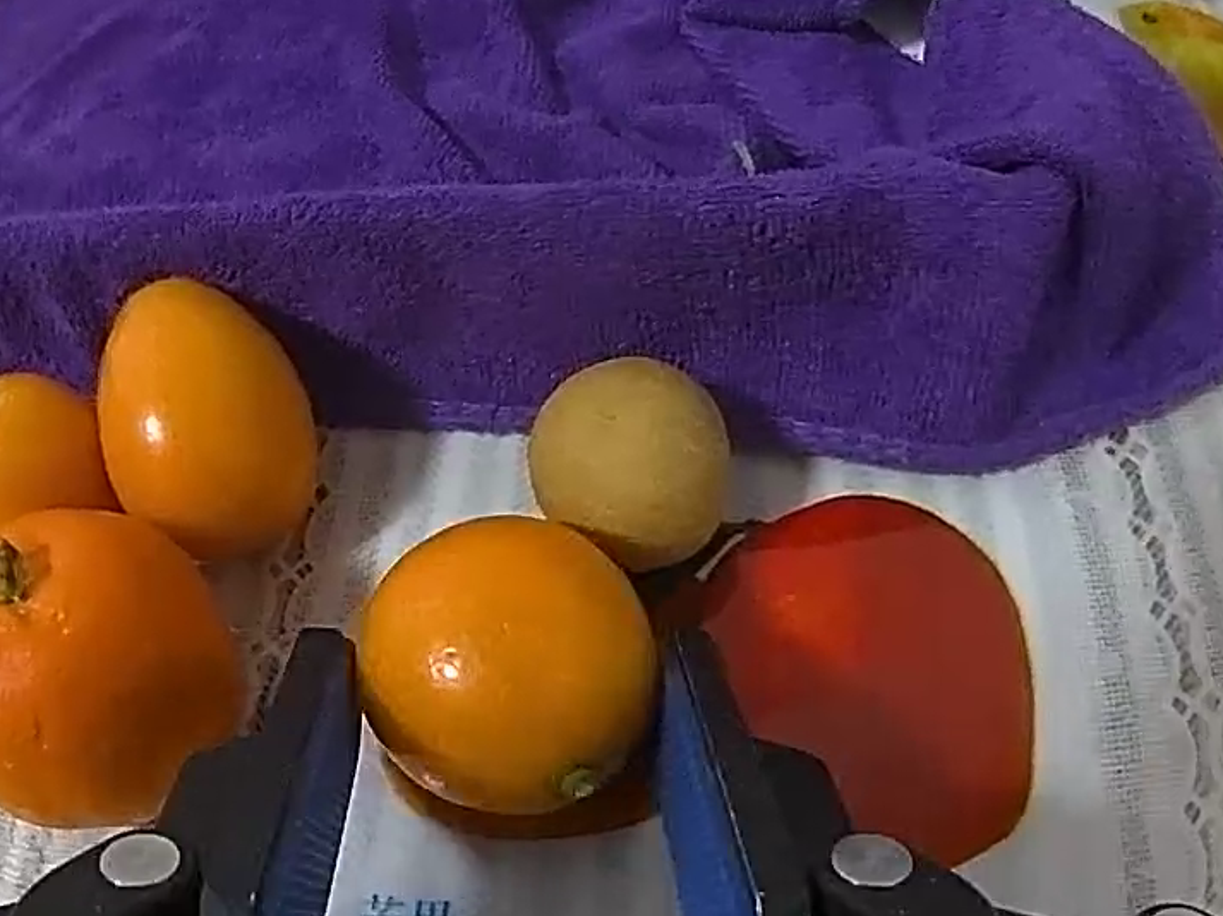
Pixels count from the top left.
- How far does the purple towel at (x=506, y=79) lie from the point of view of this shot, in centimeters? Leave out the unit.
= 20.5
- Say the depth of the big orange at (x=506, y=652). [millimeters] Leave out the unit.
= 105
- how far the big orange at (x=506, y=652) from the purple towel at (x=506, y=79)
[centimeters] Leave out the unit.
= 13.3
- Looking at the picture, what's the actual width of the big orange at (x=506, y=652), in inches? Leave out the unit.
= 1.2
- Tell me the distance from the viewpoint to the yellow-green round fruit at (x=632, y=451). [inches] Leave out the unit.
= 5.0
